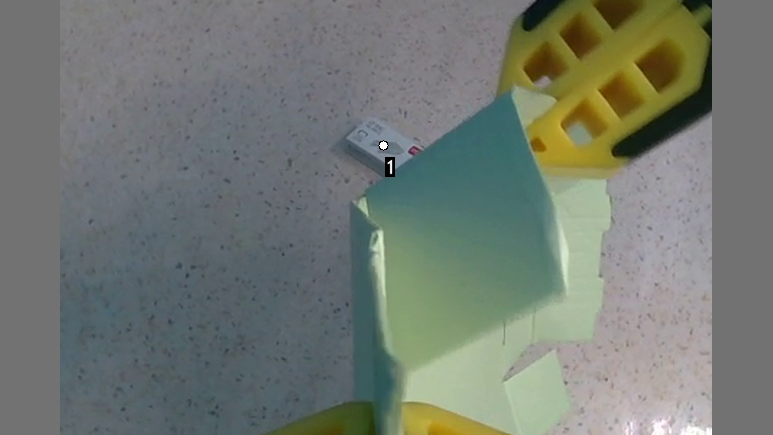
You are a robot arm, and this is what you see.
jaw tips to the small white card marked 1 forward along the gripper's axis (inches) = 12.8
